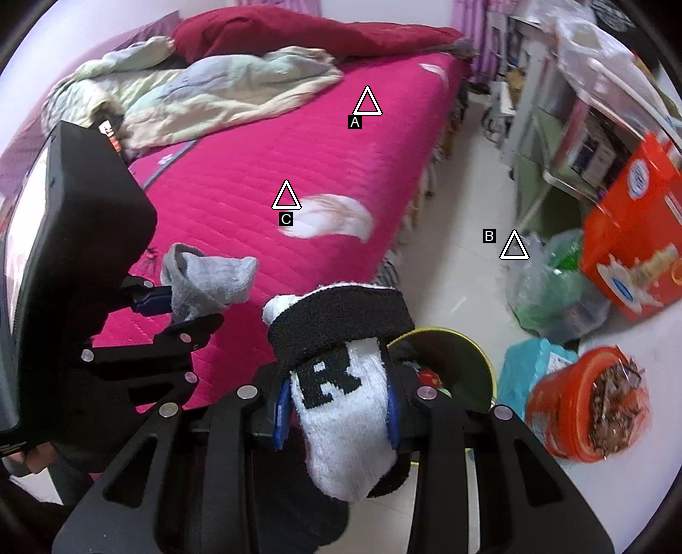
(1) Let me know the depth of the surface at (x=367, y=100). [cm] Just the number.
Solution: 36.5
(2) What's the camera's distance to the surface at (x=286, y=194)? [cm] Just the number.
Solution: 27.8
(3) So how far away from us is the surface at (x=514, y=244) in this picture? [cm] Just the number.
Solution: 66.3
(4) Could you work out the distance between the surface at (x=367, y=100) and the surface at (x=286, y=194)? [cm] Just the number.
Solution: 25.0
